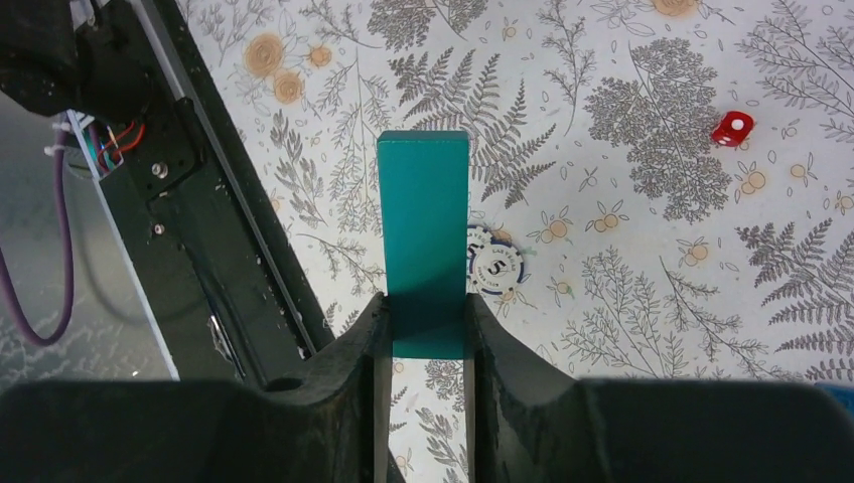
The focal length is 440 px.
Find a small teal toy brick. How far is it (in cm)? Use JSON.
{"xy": [422, 156], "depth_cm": 11.9}
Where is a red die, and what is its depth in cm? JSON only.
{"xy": [730, 133], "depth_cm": 28.0}
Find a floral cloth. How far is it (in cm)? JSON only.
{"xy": [680, 235], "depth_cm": 29.9}
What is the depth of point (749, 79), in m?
0.29
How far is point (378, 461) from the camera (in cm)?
9.6
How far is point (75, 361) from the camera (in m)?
0.42
